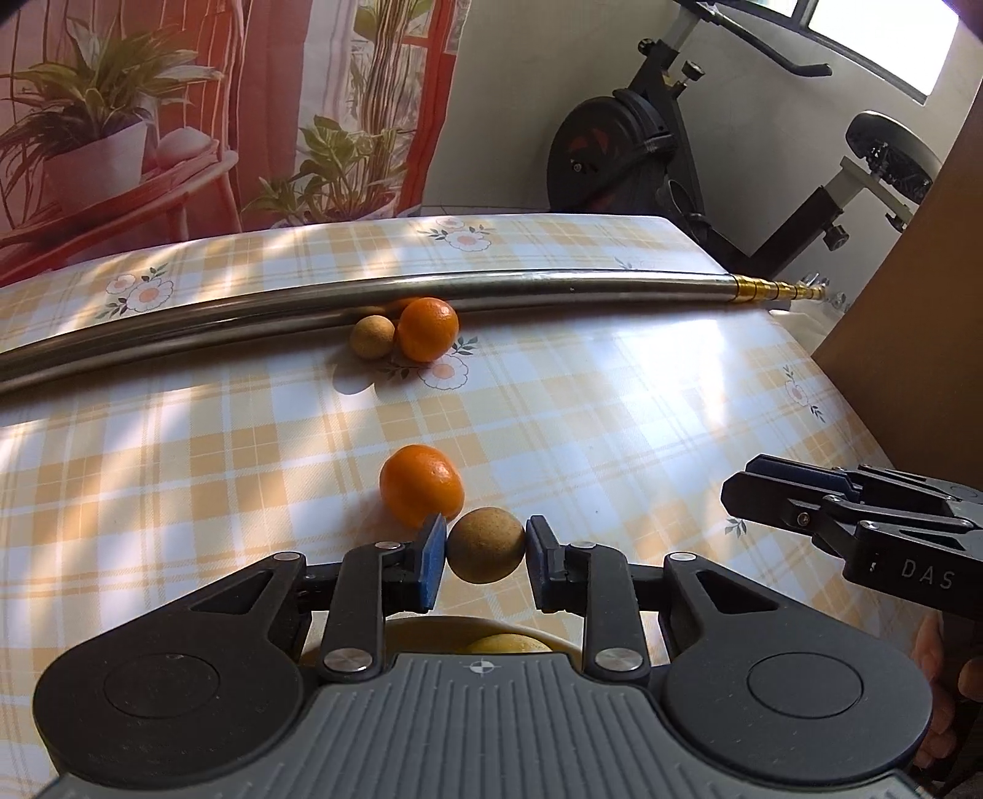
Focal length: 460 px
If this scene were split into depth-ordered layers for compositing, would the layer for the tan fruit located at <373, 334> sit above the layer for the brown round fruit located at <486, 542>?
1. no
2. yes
1
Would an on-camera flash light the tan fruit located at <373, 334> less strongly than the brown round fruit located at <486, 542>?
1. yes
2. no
1
